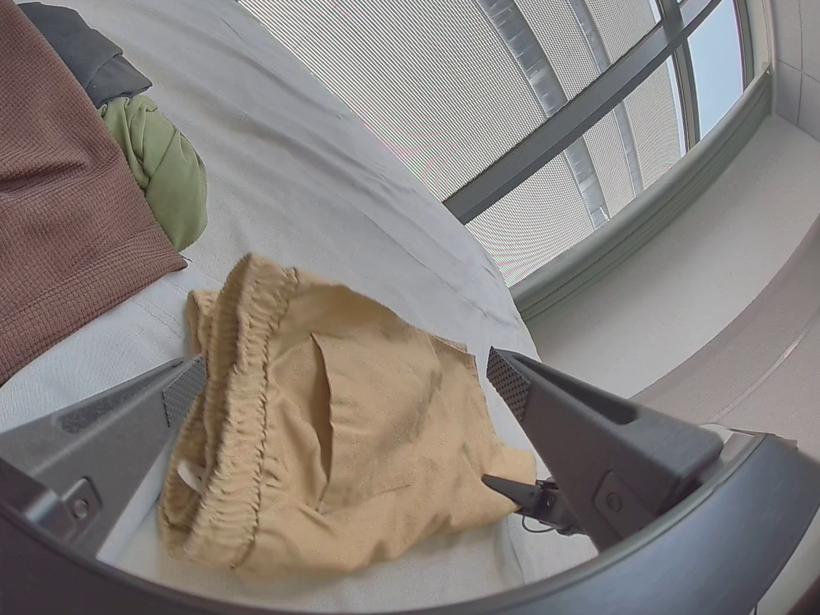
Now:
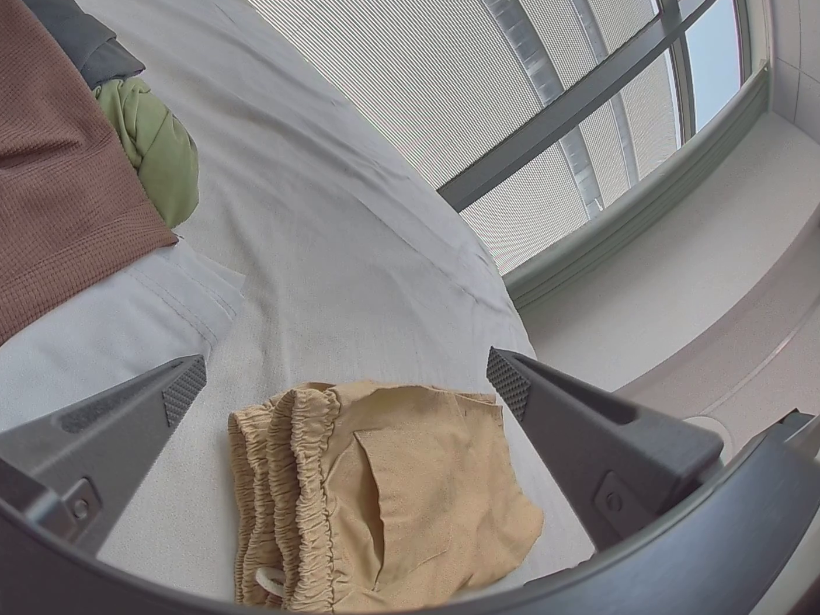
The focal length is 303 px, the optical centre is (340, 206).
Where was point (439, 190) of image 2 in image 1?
[445, 202]
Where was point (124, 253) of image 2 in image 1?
[132, 281]
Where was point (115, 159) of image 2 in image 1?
[122, 181]
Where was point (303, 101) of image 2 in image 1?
[309, 116]
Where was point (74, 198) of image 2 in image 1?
[80, 223]
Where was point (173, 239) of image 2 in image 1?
[181, 264]
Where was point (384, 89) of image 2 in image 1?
[388, 101]
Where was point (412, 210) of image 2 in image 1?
[419, 224]
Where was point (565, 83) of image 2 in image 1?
[568, 92]
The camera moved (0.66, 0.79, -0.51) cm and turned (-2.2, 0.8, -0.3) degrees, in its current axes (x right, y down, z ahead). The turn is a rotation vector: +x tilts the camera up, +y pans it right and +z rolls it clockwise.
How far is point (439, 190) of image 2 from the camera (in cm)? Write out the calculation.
Match in image 1: (445, 202)
Lens distortion: small
Corrected for the turn = (445, 202) rotated by (2.2, -0.8, 0.3) degrees = (440, 191)
Shift in x = 440 - 439 = 1 px, too small to triangulate
Depth by eye ~ 154.2 cm
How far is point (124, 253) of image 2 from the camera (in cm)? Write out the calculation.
Match in image 1: (132, 281)
Lens distortion: too large to triangulate
Depth by eye ~ 14.6 cm
